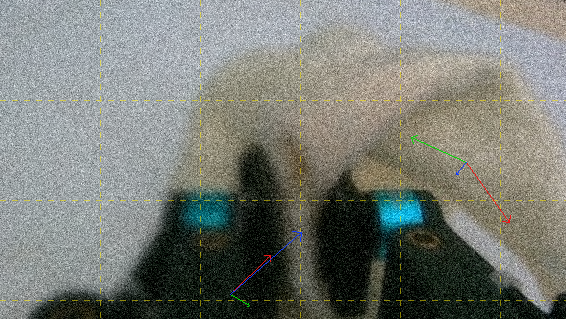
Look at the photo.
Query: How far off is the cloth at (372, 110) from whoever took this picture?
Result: About 9.8 centimetres
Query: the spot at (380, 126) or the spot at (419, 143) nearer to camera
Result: The spot at (380, 126)
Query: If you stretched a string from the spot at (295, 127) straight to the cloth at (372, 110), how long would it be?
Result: About 2.0 centimetres
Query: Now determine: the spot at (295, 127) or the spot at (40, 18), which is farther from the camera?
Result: The spot at (40, 18)
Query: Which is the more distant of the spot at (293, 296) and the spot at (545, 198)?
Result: The spot at (545, 198)
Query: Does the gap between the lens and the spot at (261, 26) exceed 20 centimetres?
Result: Yes
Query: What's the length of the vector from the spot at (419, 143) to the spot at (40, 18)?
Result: About 35.7 centimetres
